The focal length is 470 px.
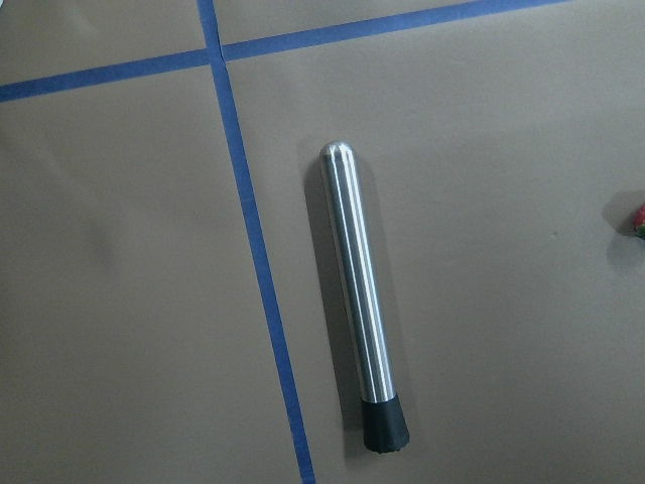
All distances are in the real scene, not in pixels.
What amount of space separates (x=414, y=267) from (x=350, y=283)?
0.05 meters

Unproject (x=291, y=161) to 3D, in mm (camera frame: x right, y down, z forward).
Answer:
(-21, -55, 309)

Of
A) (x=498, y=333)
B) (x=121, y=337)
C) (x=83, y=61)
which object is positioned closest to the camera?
(x=83, y=61)

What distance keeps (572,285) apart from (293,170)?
0.710 feet

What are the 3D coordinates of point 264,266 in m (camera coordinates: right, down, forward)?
(-0.039, 0.015, 0.317)

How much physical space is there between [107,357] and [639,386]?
15.29 inches

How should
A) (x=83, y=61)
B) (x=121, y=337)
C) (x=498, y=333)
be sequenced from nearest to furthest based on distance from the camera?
(x=83, y=61)
(x=121, y=337)
(x=498, y=333)

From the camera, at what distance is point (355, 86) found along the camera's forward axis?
306 millimetres

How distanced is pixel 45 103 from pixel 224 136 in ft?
0.36

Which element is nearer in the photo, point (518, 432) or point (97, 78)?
point (97, 78)

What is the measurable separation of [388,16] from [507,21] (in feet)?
0.26

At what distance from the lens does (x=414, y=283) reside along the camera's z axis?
0.33 meters

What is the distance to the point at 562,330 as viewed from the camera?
342 mm

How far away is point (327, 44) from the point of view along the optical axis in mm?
301

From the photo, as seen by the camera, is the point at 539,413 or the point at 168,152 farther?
the point at 539,413

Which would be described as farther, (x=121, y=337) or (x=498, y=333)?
(x=498, y=333)

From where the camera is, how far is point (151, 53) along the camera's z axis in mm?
293

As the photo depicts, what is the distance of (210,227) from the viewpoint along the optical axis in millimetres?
310

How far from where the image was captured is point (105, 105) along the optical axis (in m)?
0.29

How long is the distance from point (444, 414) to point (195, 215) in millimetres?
228

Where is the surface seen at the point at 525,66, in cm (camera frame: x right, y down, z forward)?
(13.6, -12.0, 31.4)

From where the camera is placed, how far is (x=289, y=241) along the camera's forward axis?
1.037 feet

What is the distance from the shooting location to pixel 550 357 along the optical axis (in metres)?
0.34
